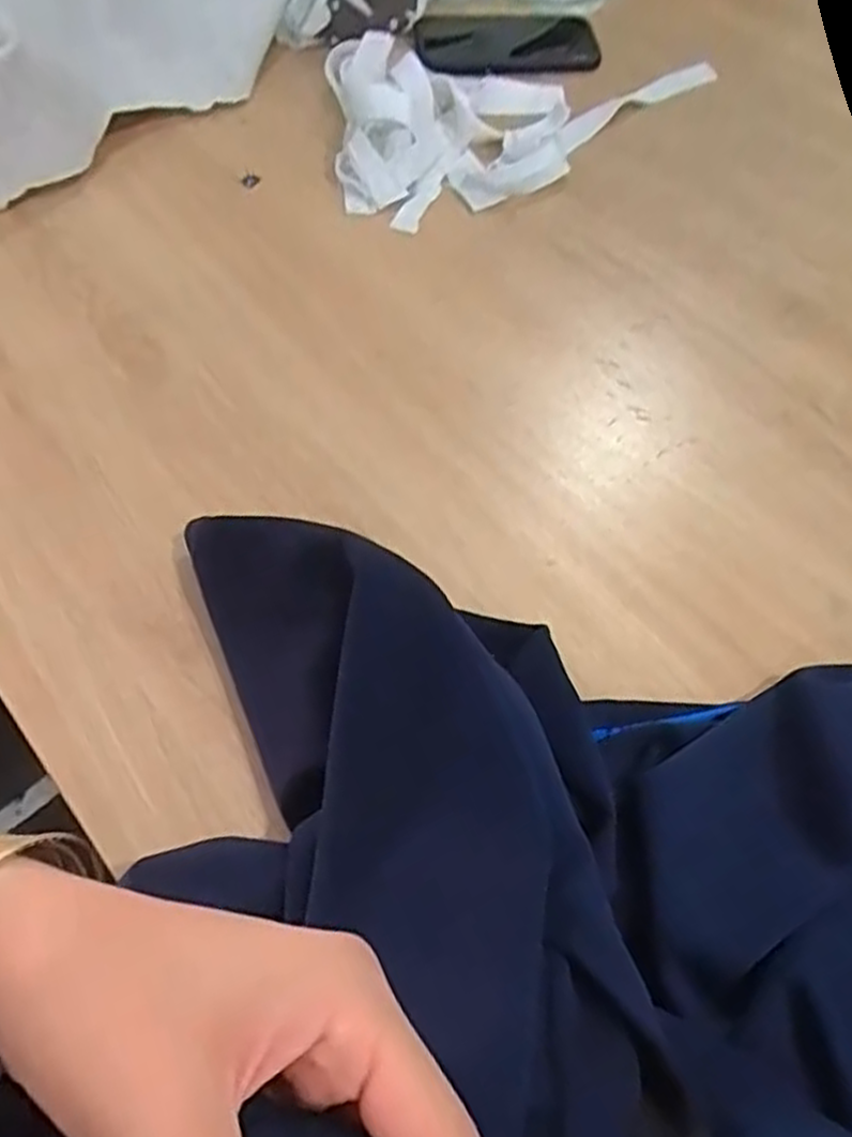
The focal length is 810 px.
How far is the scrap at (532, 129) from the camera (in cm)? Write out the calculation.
Opposite edges: (334, 47), (713, 82)
Actual span ~ 28.3 cm
Apparent span = sqrt((713 - 334)**2 + (82 - 47)**2) = 381 px
Depth = focal length * actual span / apparent span = 810 * 28.3 / 381 = 60.2 cm
